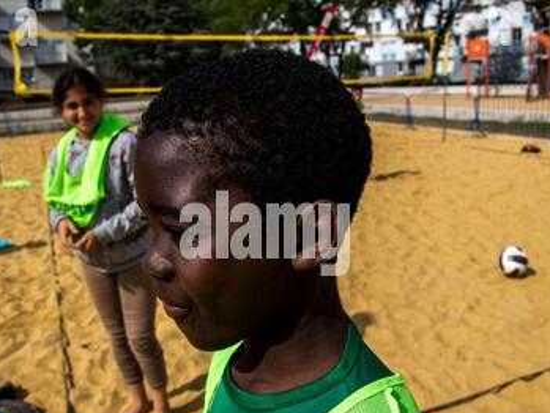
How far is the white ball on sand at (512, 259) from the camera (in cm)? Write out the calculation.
Edge pixels: (514, 245), (514, 277)
Actual span ≈ 30.1 cm
Span in pixels = 277 − 245 = 32 px
Focal length ≈ 580 px
Depth = focal length × actual span / span in pixels = 580 × 30.1 / 32 = 545.6 cm
